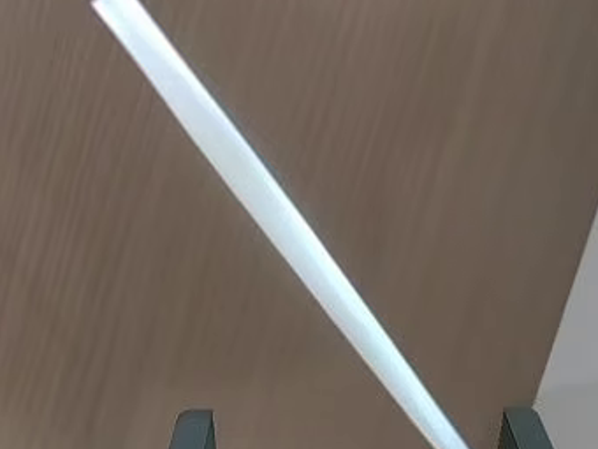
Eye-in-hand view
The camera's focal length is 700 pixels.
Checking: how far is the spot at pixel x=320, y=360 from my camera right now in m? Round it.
0.49 m.

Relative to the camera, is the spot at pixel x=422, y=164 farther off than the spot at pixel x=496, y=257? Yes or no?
No.

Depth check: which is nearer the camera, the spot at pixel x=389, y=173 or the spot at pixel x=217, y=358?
The spot at pixel x=217, y=358.

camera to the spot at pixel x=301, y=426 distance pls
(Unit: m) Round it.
0.49 m.

